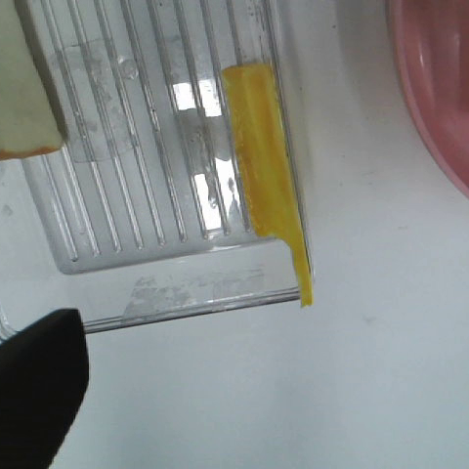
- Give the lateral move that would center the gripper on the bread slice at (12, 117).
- left by 10.2 cm
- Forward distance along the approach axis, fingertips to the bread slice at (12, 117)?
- 8.8 cm
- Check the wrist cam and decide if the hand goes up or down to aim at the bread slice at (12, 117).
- up
